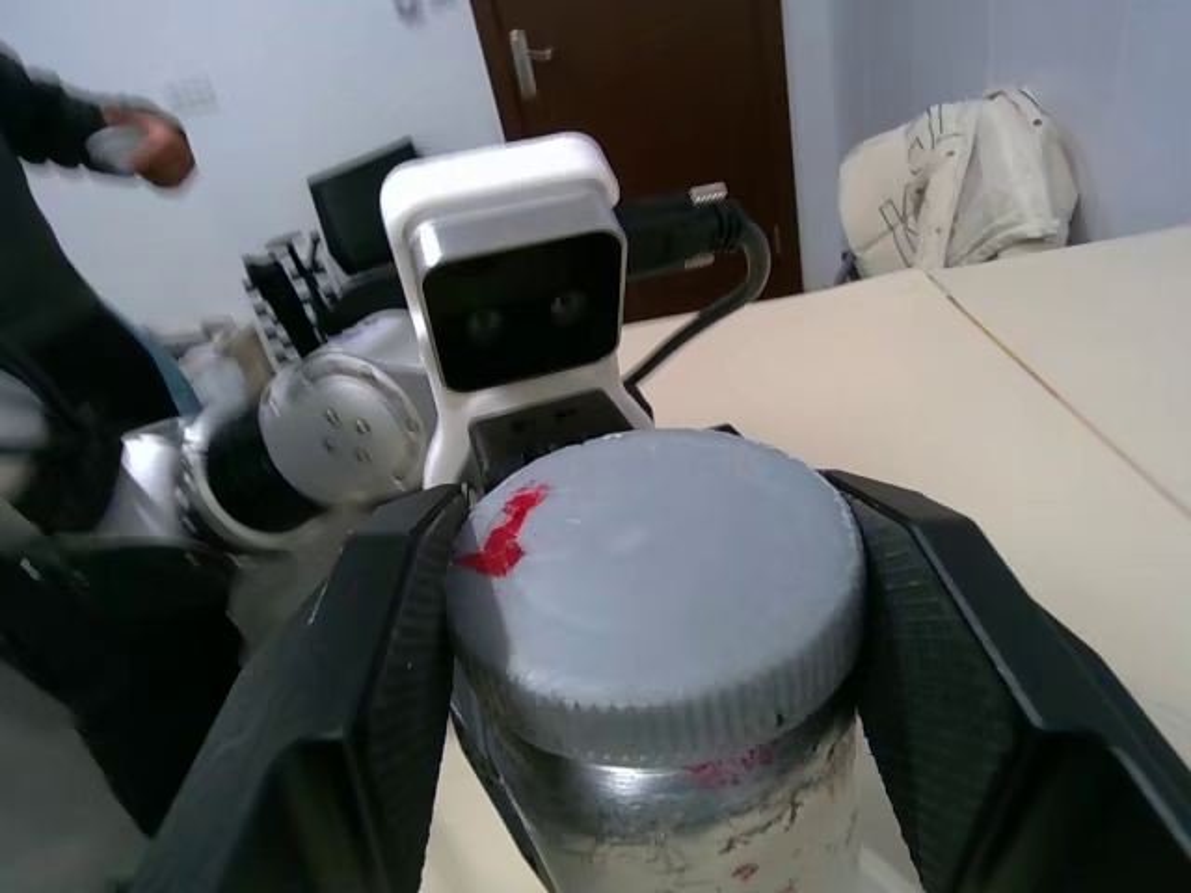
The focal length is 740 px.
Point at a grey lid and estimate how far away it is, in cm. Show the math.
Pixel: (655, 605)
Edges: (447, 598), (862, 598)
Span in the image = 862 − 447 = 415 px
Actual span ≈ 4.5 cm
Distance from the camera = focal length × actual span ÷ span in the image = 740 × 4.5 ÷ 415 = 8.0 cm
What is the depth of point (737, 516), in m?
0.087
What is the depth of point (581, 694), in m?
0.072
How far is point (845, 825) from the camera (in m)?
0.092
